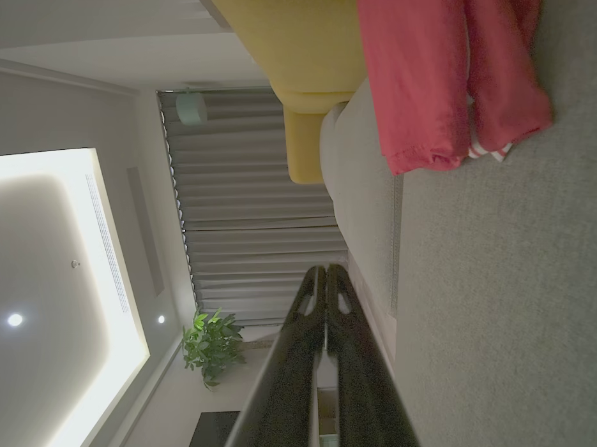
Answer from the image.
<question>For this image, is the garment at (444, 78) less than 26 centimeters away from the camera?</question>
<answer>Yes.</answer>
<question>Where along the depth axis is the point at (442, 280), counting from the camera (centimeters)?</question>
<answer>It's about 24.4 centimeters away.</answer>
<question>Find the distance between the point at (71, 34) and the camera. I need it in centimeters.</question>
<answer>Estimated at 168.7 centimeters.</answer>
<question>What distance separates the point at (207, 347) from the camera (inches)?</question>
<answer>It's roughly 132.1 inches from the lens.</answer>
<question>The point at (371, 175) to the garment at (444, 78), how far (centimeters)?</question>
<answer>Around 49.7 centimeters.</answer>
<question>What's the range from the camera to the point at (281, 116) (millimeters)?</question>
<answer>Looks like 3573 millimeters.</answer>
